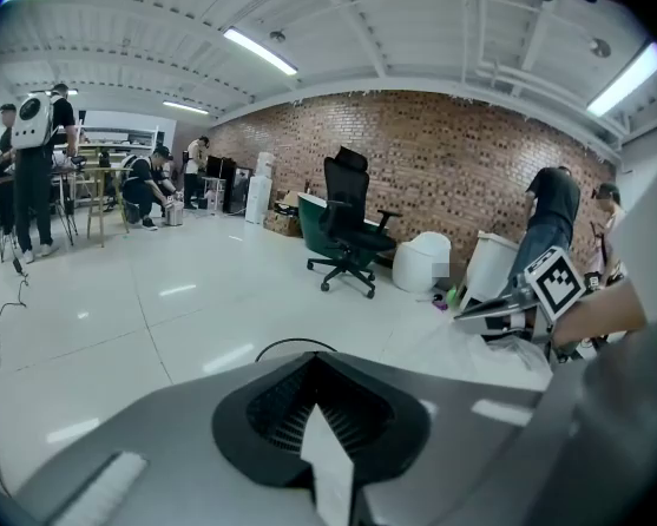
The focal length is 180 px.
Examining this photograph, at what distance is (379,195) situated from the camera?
7.468ft

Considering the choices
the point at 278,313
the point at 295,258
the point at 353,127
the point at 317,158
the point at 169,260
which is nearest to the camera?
the point at 278,313

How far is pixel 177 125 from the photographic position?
3.672m

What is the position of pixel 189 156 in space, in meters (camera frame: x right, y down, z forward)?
(-2.846, -2.262, 2.781)

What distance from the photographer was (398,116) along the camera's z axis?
1928mm

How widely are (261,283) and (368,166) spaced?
2093mm

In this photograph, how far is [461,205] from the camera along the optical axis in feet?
5.896

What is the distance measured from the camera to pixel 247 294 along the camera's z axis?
39.38 inches

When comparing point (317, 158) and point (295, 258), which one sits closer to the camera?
point (295, 258)

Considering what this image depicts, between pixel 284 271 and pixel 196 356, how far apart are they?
3.184ft

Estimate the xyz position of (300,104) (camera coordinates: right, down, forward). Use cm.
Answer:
(-46.6, -287.4, 258.9)

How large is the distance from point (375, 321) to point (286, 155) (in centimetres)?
315.5

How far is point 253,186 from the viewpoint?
2861mm

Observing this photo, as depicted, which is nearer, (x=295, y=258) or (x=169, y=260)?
(x=169, y=260)

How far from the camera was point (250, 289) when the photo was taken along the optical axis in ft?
3.480

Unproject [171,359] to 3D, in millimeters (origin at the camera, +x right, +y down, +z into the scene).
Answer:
(-567, 350, 462)

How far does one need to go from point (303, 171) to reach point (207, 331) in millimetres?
2833

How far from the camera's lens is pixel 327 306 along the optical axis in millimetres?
1107

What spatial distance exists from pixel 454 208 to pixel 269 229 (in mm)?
2647

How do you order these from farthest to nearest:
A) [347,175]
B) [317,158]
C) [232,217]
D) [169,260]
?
[232,217] > [317,158] > [347,175] > [169,260]

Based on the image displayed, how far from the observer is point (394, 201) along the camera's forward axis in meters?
2.192

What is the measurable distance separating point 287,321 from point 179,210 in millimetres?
2321
